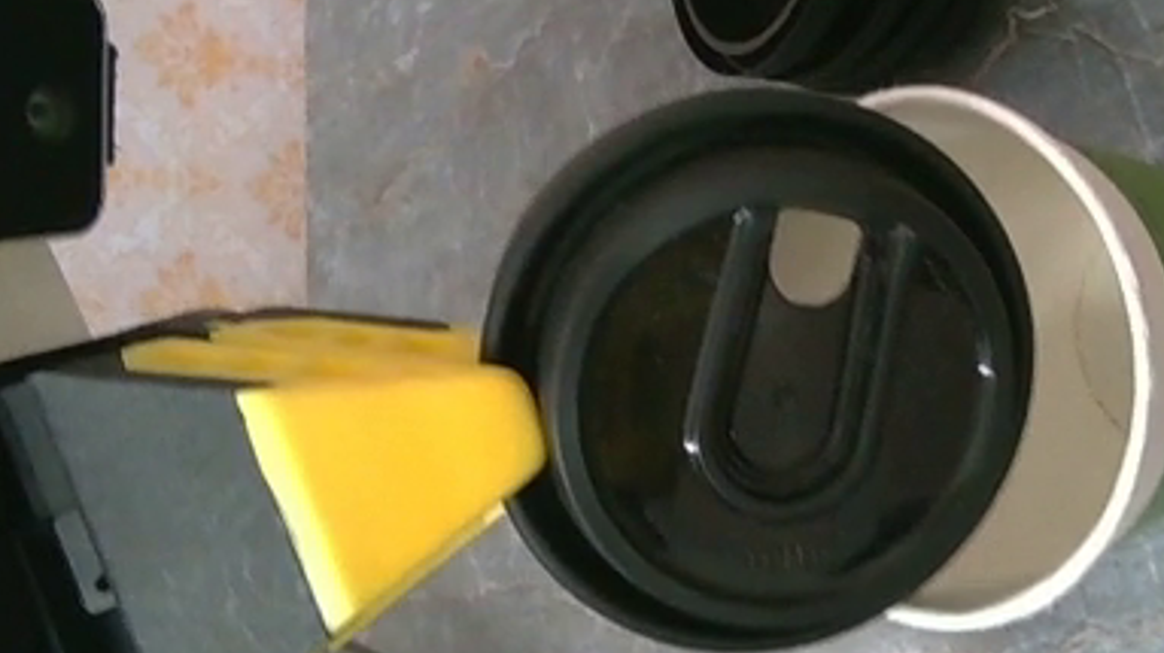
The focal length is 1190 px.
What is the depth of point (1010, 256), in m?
0.17
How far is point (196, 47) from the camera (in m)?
0.67
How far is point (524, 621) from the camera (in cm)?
48.2
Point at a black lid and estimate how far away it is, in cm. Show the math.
Position in the image: (773, 463)
Edges: (717, 96), (809, 638)
Size in pixels = sqrt((809 - 717)^2 + (638 - 96)^2) = 550 px
True size: about 8.2 cm
Depth = focal length * true size / size in pixels = 1190 * 8.2 / 550 = 17.7 cm
